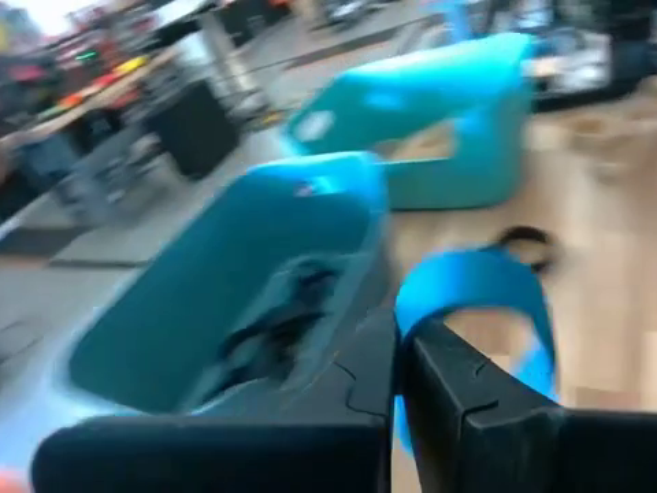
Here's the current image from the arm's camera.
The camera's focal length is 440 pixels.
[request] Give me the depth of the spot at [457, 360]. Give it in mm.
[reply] The depth is 73 millimeters.
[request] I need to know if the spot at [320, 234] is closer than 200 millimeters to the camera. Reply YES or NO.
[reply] NO
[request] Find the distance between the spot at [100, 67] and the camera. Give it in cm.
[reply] Close to 368.0 centimeters.
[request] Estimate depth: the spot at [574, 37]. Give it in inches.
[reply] Somewhere near 24.5 inches.
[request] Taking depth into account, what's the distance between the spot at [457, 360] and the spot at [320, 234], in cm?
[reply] Approximately 41.5 centimeters.
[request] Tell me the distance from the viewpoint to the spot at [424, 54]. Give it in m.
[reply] About 0.546 meters.
